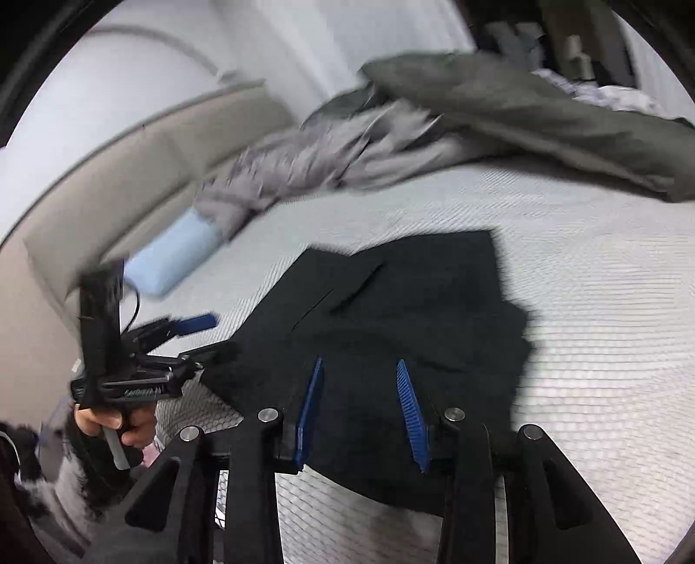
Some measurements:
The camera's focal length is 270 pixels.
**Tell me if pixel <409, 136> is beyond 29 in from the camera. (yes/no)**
No.

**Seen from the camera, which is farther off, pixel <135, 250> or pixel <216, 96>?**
Pixel <216, 96>.

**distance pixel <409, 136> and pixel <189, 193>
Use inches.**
Around 45.6 in.

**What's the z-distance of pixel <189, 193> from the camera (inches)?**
Around 44.3 in.

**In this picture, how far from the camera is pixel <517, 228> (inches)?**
Around 13.5 in.

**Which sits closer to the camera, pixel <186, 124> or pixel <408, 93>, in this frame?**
Pixel <408, 93>.

